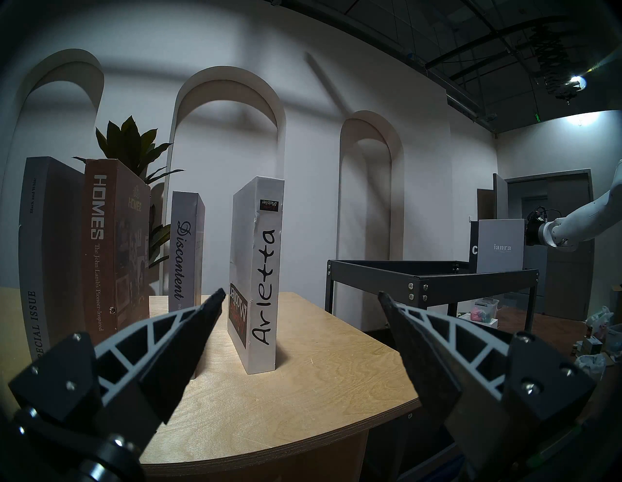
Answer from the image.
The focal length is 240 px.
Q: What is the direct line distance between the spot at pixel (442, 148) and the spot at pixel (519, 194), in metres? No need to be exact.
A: 3.82 m
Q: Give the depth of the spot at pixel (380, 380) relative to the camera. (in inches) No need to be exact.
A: 12 in
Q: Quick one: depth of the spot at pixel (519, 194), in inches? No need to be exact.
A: 182 in
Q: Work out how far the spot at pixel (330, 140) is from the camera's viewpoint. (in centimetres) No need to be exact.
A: 194 cm
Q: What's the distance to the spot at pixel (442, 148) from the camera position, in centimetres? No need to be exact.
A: 260 cm
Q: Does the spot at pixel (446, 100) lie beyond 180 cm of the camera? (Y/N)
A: Y
